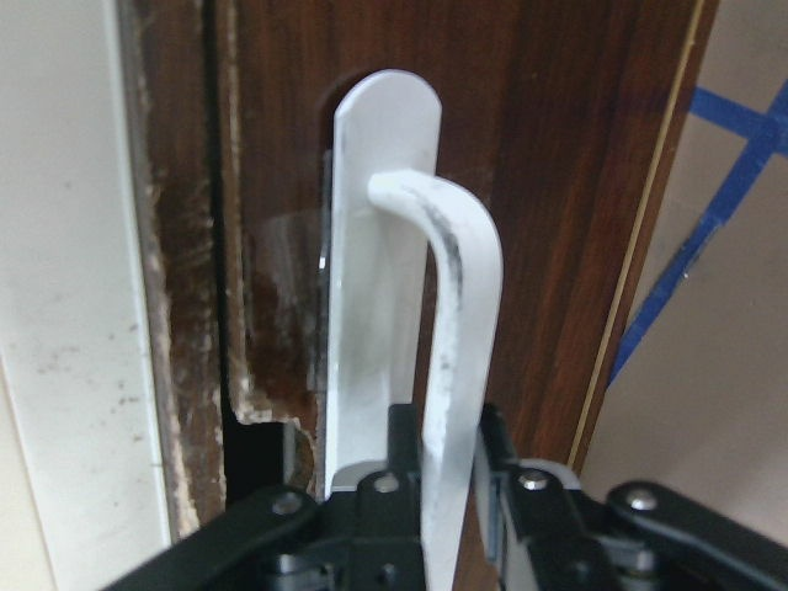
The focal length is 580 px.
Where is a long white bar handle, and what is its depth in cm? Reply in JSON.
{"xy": [392, 206], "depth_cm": 12.9}
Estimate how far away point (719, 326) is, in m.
0.236
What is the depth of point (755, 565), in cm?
8.6
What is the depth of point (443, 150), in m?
0.153
